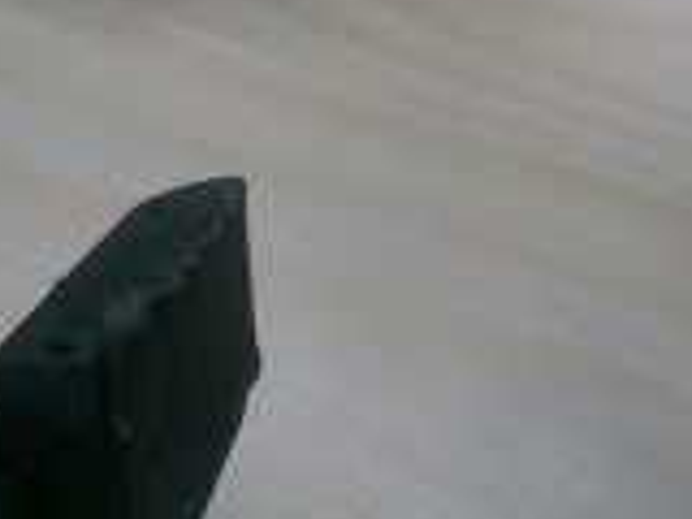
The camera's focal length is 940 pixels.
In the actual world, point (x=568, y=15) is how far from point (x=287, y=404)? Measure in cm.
Around 9.3 cm
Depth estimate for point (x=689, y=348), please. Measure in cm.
Around 13.9 cm
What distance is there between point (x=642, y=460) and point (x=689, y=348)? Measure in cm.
Around 1.9 cm
